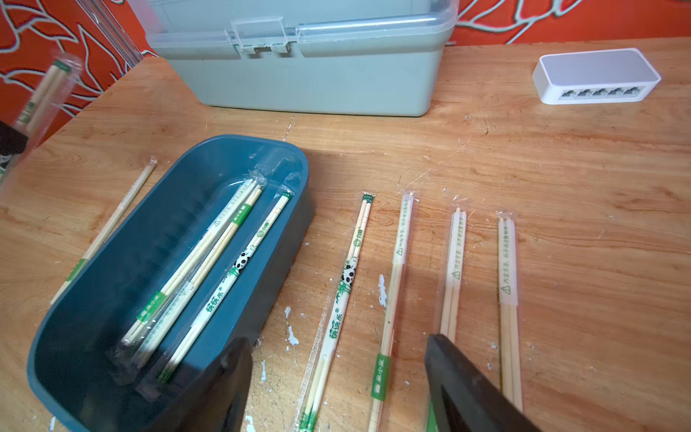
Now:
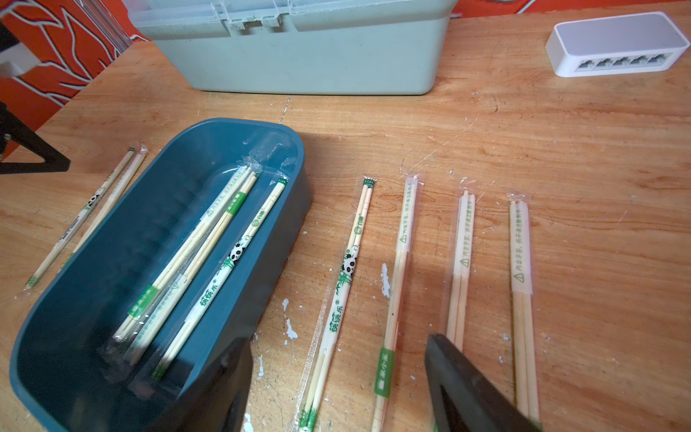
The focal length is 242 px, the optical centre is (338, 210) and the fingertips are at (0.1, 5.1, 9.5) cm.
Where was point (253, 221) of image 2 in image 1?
[257, 231]
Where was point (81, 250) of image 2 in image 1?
[95, 257]
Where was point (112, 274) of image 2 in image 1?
[121, 280]
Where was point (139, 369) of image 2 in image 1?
[146, 372]
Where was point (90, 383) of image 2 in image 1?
[99, 384]
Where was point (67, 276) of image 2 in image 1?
[80, 281]
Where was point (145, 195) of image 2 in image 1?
[155, 205]
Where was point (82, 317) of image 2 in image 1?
[92, 321]
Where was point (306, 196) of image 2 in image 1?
[309, 209]
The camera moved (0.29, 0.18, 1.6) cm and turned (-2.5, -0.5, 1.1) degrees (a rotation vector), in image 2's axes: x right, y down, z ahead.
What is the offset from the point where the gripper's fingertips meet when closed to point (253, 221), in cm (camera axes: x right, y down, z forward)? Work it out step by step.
In image 1: (257, 231)
Lens distortion: small
Without the rotation = (257, 231) rotated by (2.5, 0.5, -1.1) degrees = (260, 222)
Shift in x = 260 - 253 = 7 px, too small to triangulate
Estimated depth ≈ 26.3 cm
Right of the camera = (x - centre x) × depth / focal length = (253 - 338) × 26.3 / 242 = -9.2 cm
Down from the camera = (y - centre y) × depth / focal length = (221 - 210) × 26.3 / 242 = 1.2 cm
Offset = (right, down, depth) - fingertips = (-9.2, 1.2, 26.3) - (0.1, 5.1, 9.5) = (-9.3, -3.9, 16.8) cm
Is that point where the fingertips would close? no
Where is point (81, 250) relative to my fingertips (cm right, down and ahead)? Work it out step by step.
In image 1: (95, 257)
Lens distortion: small
Without the rotation = (95, 257) rotated by (2.5, 0.5, -1.1) degrees = (102, 250)
Shift in x = 102 - 81 = 21 px
Pixels from centre = 102 - 338 = -236 px
Depth = (focal length × move right - pixels from centre × move ahead) / shift = (242 × 0.29 - (-236) × 1.6) / 21 = (70.18 - (-377.6)) / 21 = 447.78 / 21 = 21.3 cm
Right of the camera ≈ -22.7 cm
Down from the camera ≈ 3.3 cm
Offset = (right, down, depth) - fingertips = (-22.7, 3.3, 21.3) - (0.1, 5.1, 9.5) = (-22.8, -1.8, 11.8) cm
Is that point where the fingertips would close? no
